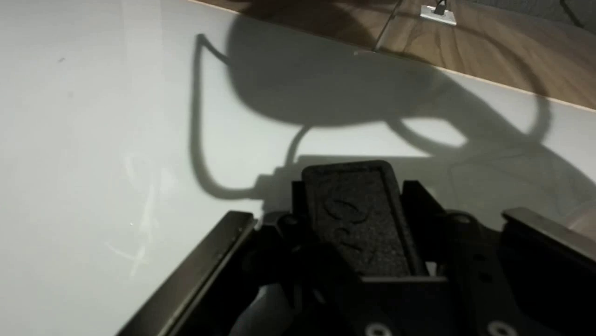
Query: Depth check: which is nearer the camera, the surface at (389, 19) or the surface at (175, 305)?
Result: The surface at (175, 305)
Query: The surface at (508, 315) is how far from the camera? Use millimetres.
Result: 73 mm
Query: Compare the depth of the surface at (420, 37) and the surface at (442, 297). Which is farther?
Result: The surface at (420, 37)
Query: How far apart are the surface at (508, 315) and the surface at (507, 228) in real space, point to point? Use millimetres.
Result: 55 mm
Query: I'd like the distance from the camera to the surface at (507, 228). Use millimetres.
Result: 120 mm
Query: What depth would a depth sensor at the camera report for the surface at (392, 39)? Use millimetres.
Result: 589 mm
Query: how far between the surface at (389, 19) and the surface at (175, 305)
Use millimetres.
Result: 738 mm
